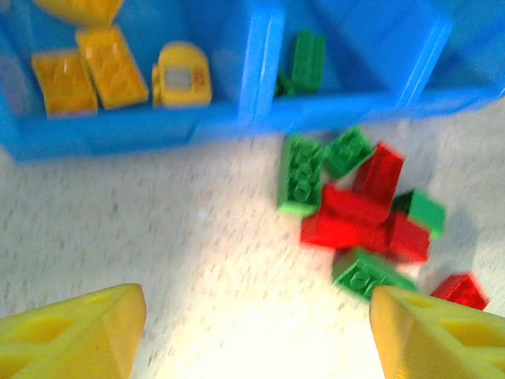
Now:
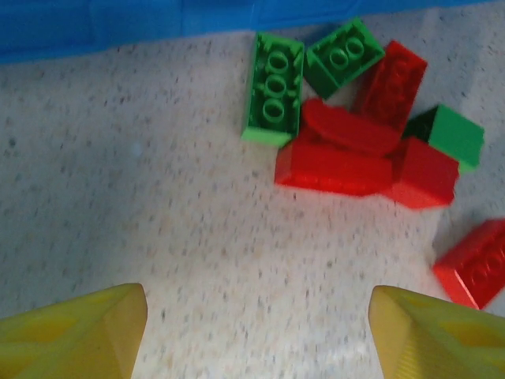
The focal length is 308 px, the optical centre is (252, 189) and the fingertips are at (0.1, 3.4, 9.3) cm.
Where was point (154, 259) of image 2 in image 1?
[214, 300]
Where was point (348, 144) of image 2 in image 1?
[354, 216]
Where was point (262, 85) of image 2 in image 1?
[295, 172]
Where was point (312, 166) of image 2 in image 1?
[331, 233]
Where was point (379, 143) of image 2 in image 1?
[375, 215]
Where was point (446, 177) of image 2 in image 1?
[422, 241]
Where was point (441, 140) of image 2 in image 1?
[417, 213]
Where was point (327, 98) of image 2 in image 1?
[337, 182]
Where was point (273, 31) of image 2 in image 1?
[300, 133]
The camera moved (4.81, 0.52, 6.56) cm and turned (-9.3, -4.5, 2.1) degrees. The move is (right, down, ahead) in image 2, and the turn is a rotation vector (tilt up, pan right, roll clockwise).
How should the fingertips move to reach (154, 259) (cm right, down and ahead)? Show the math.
In image 1: (214, 300)
Lens distortion: small
Without the rotation = (214, 300) rotated by (9.3, 4.5, -2.1) degrees = (243, 246)
Parallax in x = 243 − 154 = 89 px
Pixels from centre = 243 − 252 = -9 px
Depth = (focal length × move right − pixels from centre × move ahead) / parallax = (308 × 4.81 − (-9) × 6.56) / 89 = (1481.48 − (-59.04)) / 89 = 1540.52 / 89 = 17.3 cm
Right of the camera = (x − centre x) × depth / focal length = (154 − 252) × 17.3 / 308 = -5.5 cm
Down from the camera = (y − centre y) × depth / focal length = (259 − 189) × 17.3 / 308 = 3.9 cm
Offset = (right, down, depth) − fingertips = (-5.5, 3.9, 17.3) − (0.1, 3.4, 9.3) = (-5.6, 0.5, 8.0) cm
Between the fingers? no
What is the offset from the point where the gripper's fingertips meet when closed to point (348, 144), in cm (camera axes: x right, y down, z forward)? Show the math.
In image 1: (354, 216)
Lens distortion: small
Without the rotation = (354, 216) rotated by (9.3, 4.5, -2.1) degrees = (382, 162)
Parallax in x = 382 − 348 = 34 px
Pixels from centre = 382 − 252 = 130 px
Depth = (focal length × move right − pixels from centre × move ahead) / parallax = (308 × 4.81 − 130 × 6.56) / 34 = (1481.48 − 852.8) / 34 = 628.68 / 34 = 18.5 cm
Right of the camera = (x − centre x) × depth / focal length = (348 − 252) × 18.5 / 308 = 5.8 cm
Down from the camera = (y − centre y) × depth / focal length = (144 − 189) × 18.5 / 308 = -2.7 cm
Offset = (right, down, depth) − fingertips = (5.8, -2.7, 18.5) − (0.1, 3.4, 9.3) = (5.7, -6.1, 9.2) cm
Between the fingers? no
